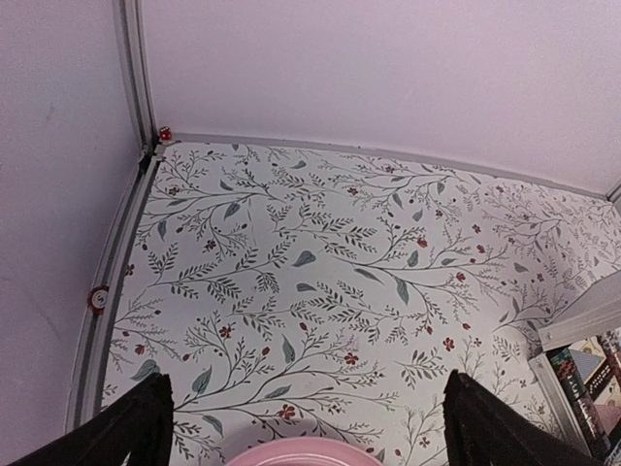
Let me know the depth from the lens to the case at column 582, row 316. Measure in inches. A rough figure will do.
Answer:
11 in
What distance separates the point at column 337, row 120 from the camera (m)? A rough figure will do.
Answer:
0.53 m
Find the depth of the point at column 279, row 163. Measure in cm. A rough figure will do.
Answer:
50 cm
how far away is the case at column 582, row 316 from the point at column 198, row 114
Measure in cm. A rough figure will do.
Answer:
62 cm
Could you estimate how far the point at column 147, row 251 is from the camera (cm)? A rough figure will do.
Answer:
38 cm
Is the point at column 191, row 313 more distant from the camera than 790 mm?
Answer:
no
